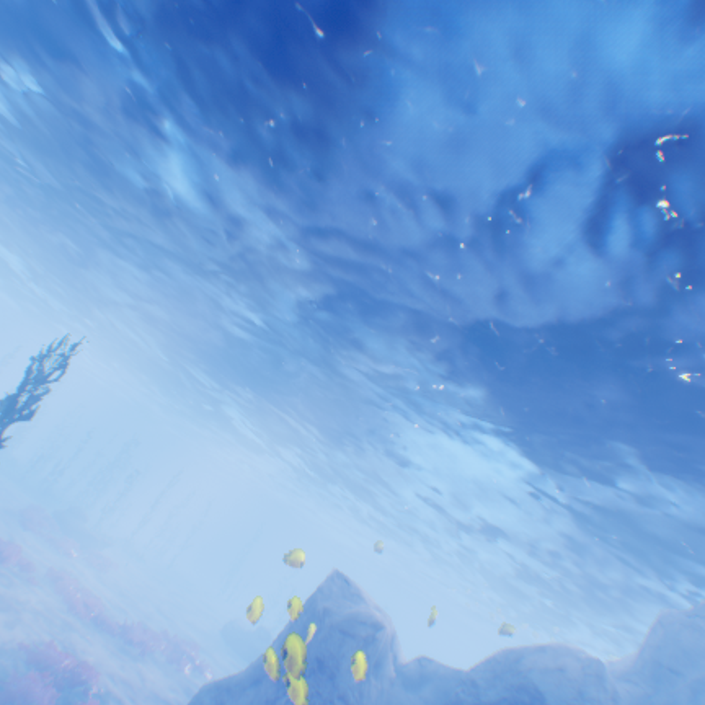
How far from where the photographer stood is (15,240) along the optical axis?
96.2 feet

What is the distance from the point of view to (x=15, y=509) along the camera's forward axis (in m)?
29.6

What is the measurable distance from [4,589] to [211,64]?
18.9 meters

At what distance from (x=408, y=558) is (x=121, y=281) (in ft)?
119

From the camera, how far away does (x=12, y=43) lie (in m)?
12.4

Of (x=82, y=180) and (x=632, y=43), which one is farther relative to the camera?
(x=82, y=180)

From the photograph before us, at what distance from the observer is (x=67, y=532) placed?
105 ft

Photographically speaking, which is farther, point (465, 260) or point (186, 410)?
point (186, 410)

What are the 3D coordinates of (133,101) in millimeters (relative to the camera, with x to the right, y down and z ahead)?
(-5177, -5859, 11875)

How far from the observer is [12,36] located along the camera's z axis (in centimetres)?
1219

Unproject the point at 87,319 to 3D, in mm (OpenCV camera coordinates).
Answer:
(-20030, -2506, 37412)

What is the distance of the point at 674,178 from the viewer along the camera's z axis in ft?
23.8

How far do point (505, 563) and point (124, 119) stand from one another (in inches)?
1102

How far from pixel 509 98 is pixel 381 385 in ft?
38.2

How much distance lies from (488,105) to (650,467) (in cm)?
998

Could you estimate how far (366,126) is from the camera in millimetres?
9052

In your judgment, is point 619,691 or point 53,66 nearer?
point 53,66

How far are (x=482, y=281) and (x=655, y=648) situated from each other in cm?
1238

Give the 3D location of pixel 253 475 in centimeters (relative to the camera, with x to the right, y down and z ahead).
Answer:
(-1221, 1499, 6210)

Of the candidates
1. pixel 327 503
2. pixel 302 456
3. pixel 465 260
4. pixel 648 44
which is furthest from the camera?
pixel 327 503

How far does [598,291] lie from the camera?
953cm

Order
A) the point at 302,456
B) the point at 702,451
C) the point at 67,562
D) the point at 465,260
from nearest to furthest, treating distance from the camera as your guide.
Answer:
the point at 465,260
the point at 702,451
the point at 67,562
the point at 302,456

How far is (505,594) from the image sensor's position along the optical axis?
36.9m
